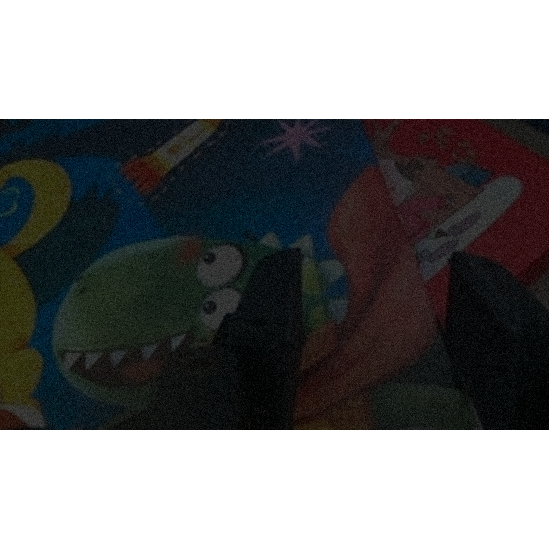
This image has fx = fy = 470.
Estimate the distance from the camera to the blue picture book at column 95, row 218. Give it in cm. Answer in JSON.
{"answer_cm": 14.0}
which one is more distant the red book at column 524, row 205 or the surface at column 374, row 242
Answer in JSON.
{"answer": "red book at column 524, row 205"}
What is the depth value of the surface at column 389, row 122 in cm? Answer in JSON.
{"answer_cm": 15.8}
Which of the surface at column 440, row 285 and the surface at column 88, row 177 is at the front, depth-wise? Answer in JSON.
{"answer": "surface at column 440, row 285"}
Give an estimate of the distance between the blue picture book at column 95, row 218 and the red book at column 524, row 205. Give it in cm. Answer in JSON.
{"answer_cm": 12.5}
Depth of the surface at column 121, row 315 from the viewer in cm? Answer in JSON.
{"answer_cm": 11.2}
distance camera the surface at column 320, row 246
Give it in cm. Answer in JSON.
{"answer_cm": 11.1}
